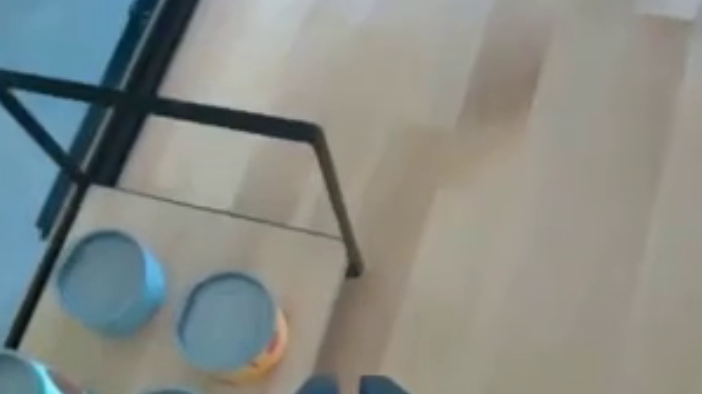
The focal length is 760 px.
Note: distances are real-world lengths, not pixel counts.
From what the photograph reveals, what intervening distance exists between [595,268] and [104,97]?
0.327 metres

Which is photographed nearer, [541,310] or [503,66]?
[541,310]

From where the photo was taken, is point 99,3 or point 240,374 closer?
point 240,374

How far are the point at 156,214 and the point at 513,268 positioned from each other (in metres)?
0.246

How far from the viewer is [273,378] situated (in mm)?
459

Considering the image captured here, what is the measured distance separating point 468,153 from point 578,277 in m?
0.118

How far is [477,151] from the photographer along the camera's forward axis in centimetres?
56.4

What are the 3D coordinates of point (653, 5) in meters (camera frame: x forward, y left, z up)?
(0.600, -0.220, 0.138)

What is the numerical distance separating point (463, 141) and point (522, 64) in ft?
0.253

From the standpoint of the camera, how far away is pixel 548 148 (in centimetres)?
55.7

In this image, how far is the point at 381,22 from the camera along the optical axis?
627 mm

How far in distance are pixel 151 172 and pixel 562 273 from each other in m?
0.313

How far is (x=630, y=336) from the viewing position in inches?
19.29

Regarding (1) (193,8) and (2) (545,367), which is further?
(1) (193,8)

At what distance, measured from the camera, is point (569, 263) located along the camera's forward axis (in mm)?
516

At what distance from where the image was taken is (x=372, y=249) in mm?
539

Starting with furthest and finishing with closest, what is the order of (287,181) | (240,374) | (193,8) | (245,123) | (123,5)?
(123,5) → (193,8) → (287,181) → (240,374) → (245,123)

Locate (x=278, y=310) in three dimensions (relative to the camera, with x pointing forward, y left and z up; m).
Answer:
(0.453, 0.045, -0.069)

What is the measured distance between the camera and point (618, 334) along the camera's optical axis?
1.612 feet

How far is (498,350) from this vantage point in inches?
19.50

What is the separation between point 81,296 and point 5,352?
3.07 inches

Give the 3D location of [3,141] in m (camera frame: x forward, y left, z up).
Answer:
(1.707, 0.805, 0.129)

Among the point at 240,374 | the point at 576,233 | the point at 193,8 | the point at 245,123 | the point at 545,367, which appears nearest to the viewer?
the point at 245,123
